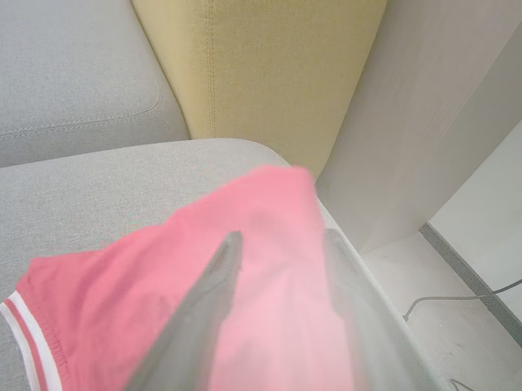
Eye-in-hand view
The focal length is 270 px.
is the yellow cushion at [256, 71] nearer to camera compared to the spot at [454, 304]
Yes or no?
yes
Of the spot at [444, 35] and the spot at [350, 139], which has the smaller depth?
spot at [444, 35]
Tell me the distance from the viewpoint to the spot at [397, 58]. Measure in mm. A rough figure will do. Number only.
438
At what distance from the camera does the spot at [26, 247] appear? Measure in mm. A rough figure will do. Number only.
225
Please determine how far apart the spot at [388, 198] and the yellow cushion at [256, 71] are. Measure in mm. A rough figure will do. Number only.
349
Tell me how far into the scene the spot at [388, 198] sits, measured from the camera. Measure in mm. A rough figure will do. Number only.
532
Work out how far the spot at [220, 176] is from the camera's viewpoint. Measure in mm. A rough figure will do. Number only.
325
